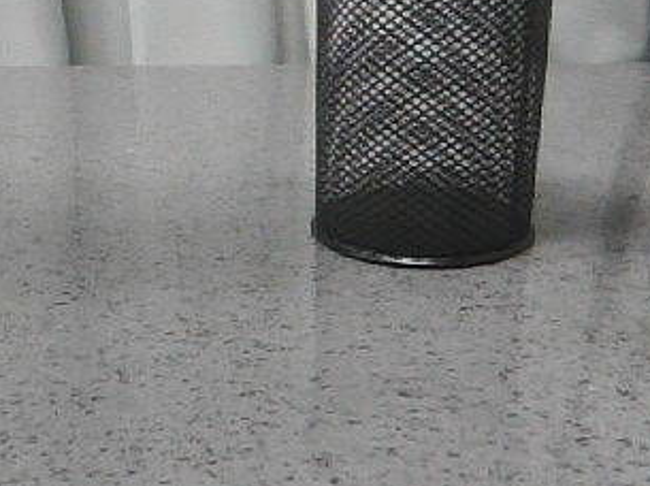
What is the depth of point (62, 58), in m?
0.68
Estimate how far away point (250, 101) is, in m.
0.69
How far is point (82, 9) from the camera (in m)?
0.71
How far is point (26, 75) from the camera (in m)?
0.68
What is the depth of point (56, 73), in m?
0.68
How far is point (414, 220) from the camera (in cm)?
35.1
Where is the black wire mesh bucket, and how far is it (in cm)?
(431, 69), 33.2 cm
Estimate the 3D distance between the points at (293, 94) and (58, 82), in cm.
16.7
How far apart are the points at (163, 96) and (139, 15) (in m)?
0.05
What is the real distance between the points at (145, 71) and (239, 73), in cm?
6.1
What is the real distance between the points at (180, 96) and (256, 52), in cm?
5.8
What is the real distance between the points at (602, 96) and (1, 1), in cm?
40.5
